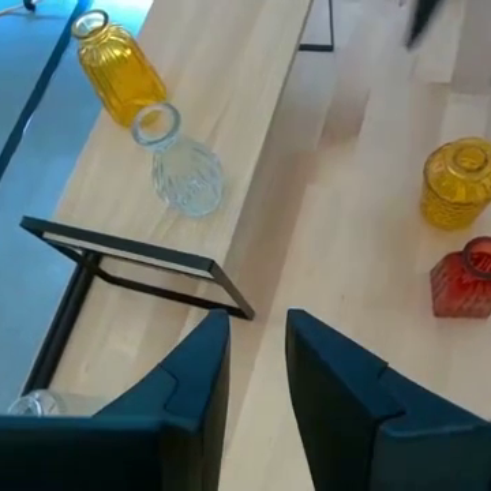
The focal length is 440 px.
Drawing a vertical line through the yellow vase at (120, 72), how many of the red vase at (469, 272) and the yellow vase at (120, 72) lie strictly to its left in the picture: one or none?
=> None
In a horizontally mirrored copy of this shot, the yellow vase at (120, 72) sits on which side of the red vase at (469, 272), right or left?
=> Right
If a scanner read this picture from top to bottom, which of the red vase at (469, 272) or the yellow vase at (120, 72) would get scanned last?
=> The red vase
